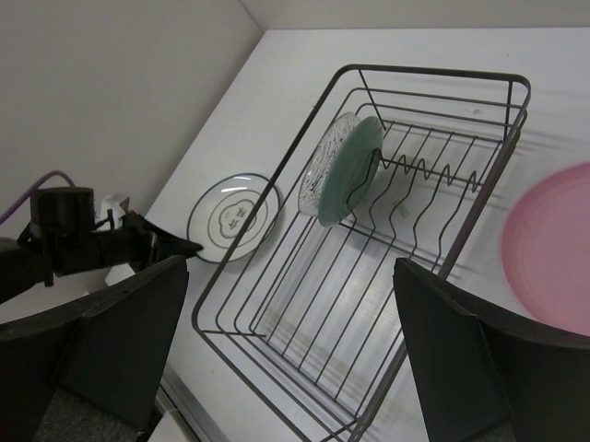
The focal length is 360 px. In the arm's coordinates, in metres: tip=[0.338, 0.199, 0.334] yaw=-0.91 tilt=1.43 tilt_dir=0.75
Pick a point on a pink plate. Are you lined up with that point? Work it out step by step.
Pink plate: pixel (546, 235)
Where the gripper would land if lowered vertically: (450, 366)
Error right in the picture ≈ 0.122 m
Error up in the picture ≈ 0.119 m
Picture right, in the arm's axes = (cos(yaw), sin(yaw)) = (cos(-0.91), sin(-0.91)) = (0.614, -0.790)
Picture up, in the arm's axes = (-sin(yaw), cos(yaw)) = (0.790, 0.614)
Move = error right × picture right + error up × picture up = 0.122 × (0.614, -0.790) + 0.119 × (0.790, 0.614) = (0.169, -0.023) m
Goal = tip + move = (0.338, 0.199) + (0.169, -0.023) = (0.507, 0.176) m
Length of the move = √(0.169² + (-0.023)²) = 0.171 m
Lined up (within 0.02 m)? 0.171 ≥ 0.02, so no
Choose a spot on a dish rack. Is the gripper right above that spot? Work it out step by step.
Dish rack: pixel (298, 315)
Where the gripper would land if lowered vertically: (450, 366)
Error right in the picture ≈ -0.189 m
Error up in the picture ≈ 0.080 m
Picture right, in the arm's axes = (cos(yaw), sin(yaw)) = (cos(-0.91), sin(-0.91)) = (0.614, -0.790)
Picture up, in the arm's axes = (-sin(yaw), cos(yaw)) = (0.790, 0.614)
Move = error right × picture right + error up × picture up = -0.189 × (0.614, -0.790) + 0.080 × (0.790, 0.614) = (-0.053, 0.198) m
Goal = tip + move = (0.338, 0.199) + (-0.053, 0.198) = (0.285, 0.397) m
Length of the move = √((-0.053)² + 0.198²) = 0.205 m
Lined up (within 0.02 m)? 0.205 ≥ 0.02, so no
